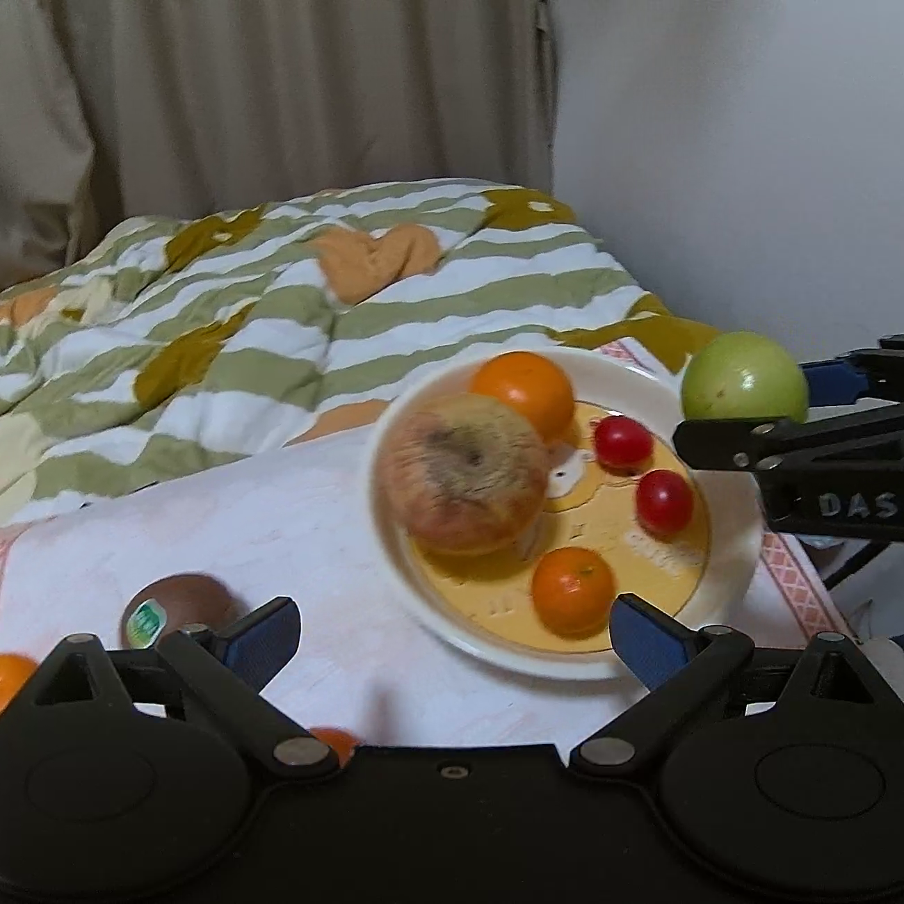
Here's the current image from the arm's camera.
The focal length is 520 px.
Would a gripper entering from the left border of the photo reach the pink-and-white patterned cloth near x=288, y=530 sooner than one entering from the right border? yes
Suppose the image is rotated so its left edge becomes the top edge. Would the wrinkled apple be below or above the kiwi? below
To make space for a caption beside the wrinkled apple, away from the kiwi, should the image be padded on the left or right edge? right
